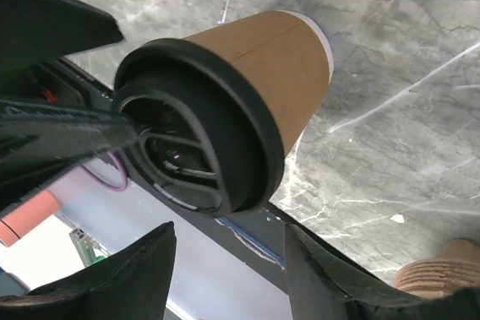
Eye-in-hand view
To be in line with the black lid, the fingertips should slide 0.6 cm to the left.
The depth at the black lid is 12.4 cm.
